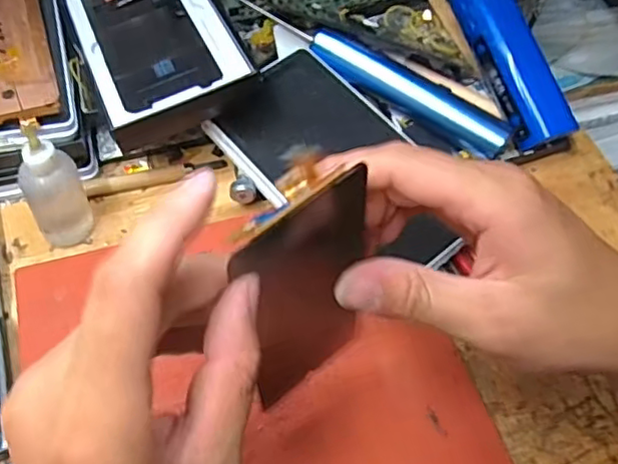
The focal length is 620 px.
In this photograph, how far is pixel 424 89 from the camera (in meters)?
0.450

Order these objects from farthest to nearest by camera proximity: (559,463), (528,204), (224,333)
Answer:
(559,463) → (528,204) → (224,333)

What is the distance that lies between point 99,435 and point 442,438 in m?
0.241

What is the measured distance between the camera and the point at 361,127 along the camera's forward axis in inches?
17.13

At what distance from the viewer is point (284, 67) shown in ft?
1.480

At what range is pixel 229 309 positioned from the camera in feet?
0.697

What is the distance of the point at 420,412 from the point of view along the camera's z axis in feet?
1.203

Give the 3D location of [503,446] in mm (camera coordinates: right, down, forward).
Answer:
(102, 116, 364)

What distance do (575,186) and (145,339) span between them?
14.74 inches

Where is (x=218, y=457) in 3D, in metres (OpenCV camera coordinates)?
(-0.030, 0.073, 0.202)

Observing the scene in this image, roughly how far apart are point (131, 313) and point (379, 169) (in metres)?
0.128

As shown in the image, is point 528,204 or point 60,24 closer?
point 528,204

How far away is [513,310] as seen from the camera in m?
0.255

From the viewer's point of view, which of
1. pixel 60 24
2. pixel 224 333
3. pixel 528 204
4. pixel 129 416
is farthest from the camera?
pixel 60 24

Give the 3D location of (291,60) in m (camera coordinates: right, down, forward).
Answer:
(-0.014, -0.126, 0.451)

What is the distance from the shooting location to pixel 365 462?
354 millimetres

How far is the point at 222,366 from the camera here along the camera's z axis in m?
0.208

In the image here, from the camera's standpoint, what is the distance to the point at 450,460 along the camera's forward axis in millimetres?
356

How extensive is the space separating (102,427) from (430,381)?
0.244 metres

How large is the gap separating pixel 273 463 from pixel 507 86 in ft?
0.966

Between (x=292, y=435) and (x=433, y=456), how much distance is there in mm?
76

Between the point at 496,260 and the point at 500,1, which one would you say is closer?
the point at 496,260

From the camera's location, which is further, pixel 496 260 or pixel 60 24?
pixel 60 24
